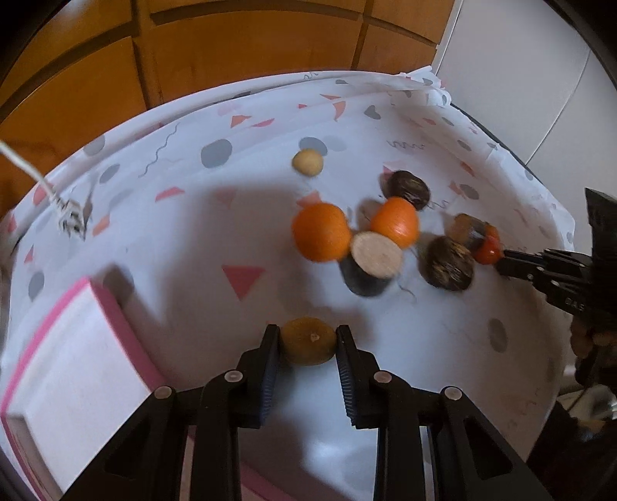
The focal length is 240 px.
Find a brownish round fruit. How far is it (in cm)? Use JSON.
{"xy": [307, 340], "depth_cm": 10.8}
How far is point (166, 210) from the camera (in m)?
0.15
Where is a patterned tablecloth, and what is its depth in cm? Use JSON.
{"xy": [193, 238], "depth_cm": 15.2}
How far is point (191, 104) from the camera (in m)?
0.22
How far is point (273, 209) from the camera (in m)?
0.18
